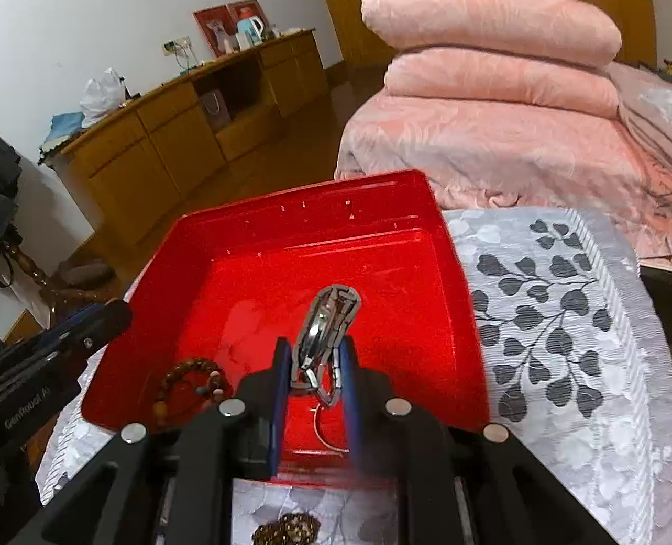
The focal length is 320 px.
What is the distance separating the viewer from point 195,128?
4.874ft

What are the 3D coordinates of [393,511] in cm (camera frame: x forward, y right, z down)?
(14.5, 3.5, 13.6)

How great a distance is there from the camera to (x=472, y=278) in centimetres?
24.9

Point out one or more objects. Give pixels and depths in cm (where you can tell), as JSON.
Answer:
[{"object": "thin silver ring", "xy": [330, 431]}, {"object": "silver metal watch", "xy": [325, 324], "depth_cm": 12.1}]

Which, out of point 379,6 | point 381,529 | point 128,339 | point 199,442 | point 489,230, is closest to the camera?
point 199,442

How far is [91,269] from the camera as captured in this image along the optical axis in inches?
49.97

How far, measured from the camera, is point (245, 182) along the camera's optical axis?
1.57 metres

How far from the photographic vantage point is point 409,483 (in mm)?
54

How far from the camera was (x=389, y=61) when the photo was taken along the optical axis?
10.044 feet

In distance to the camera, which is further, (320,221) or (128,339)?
(320,221)

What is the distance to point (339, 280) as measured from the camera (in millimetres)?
286

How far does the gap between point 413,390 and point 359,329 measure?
67 mm

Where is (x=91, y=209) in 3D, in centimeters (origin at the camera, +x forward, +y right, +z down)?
(127.2, -123.8, -32.0)

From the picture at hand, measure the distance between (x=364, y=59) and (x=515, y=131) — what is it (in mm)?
3441

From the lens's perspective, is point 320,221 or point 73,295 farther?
point 73,295

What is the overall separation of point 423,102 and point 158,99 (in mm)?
1302

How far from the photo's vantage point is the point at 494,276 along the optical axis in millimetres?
244

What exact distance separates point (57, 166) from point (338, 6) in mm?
3349
